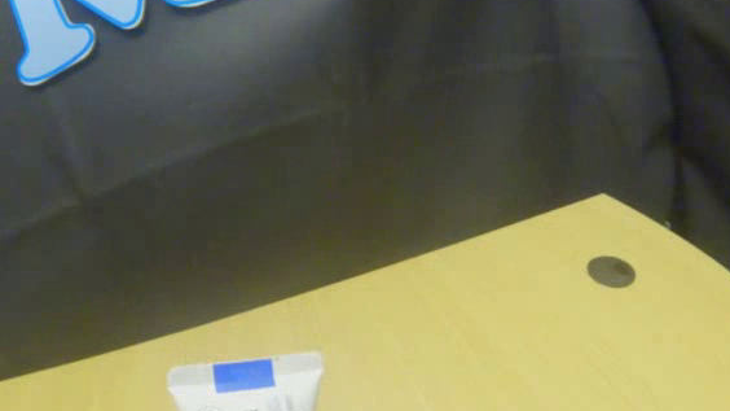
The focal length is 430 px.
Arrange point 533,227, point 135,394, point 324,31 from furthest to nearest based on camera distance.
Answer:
1. point 533,227
2. point 324,31
3. point 135,394

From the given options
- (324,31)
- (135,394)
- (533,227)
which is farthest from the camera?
(533,227)

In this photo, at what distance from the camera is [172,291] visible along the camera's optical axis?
454 millimetres

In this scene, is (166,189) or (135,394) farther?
(166,189)

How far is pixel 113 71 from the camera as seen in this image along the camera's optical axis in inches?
14.46

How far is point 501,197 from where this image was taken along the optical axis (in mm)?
559

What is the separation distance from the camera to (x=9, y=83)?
1.079ft

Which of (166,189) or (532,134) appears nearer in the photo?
(166,189)

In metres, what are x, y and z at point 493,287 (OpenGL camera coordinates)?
(0.141, -0.090, -0.424)

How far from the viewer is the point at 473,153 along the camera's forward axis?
52.5 cm

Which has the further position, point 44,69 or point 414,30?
point 414,30

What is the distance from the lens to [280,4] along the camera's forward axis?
39.7 cm

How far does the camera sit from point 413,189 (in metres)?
0.510

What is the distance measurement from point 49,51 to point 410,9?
408 millimetres

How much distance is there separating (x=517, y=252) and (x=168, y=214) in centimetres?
41.0

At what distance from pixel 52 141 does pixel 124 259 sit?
7.30 inches

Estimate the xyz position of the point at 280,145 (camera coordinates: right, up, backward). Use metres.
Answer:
(-0.089, 0.075, -0.445)

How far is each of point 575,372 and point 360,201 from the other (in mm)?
313

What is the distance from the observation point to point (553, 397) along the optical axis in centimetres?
27.5

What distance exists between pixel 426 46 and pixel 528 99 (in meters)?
0.171

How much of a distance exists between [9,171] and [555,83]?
73.2cm

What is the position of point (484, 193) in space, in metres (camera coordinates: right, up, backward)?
(0.162, 0.023, -0.547)

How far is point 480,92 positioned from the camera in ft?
1.665
